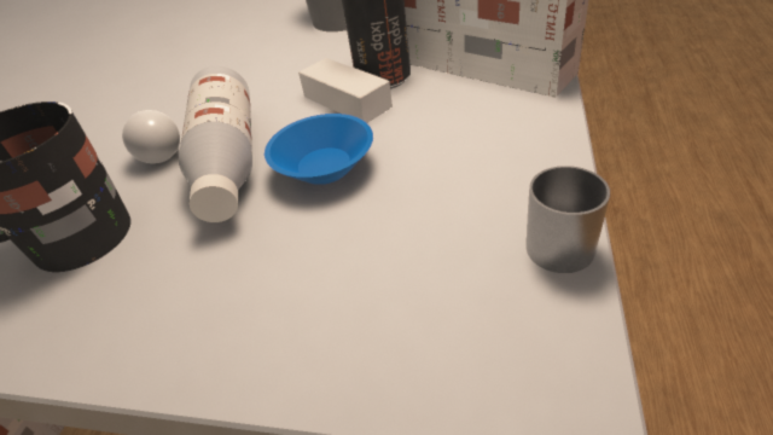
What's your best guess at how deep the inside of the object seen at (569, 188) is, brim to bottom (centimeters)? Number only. 4
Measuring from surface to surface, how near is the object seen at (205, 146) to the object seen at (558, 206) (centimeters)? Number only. 18
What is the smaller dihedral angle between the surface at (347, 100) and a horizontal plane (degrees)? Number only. 89
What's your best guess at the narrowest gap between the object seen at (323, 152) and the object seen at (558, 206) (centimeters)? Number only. 12
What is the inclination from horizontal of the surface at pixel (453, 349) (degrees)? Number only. 0
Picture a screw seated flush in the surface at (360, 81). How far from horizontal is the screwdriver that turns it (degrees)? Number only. 90
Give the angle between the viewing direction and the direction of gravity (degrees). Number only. 48
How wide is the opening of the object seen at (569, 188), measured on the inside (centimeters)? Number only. 4
